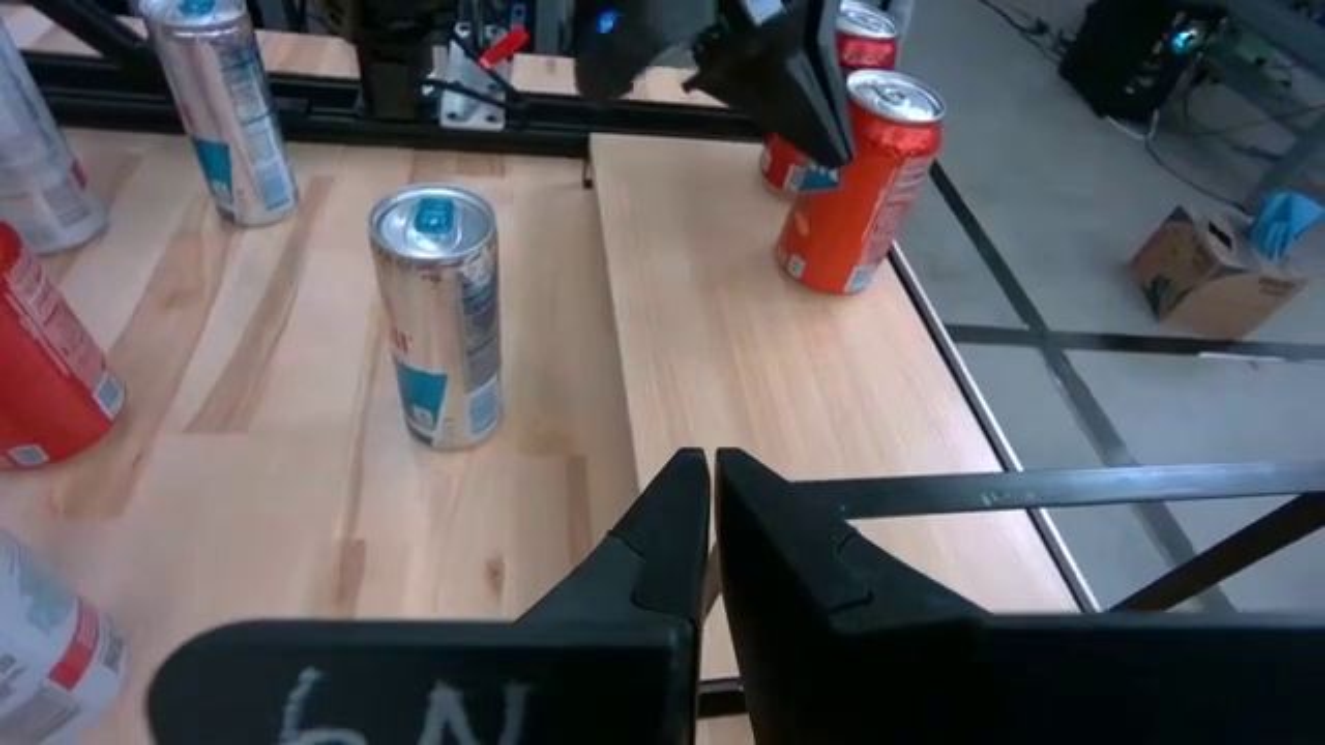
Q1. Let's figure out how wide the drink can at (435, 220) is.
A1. 0.048 m

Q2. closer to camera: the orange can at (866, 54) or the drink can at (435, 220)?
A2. The drink can

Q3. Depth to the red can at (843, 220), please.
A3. 0.388 m

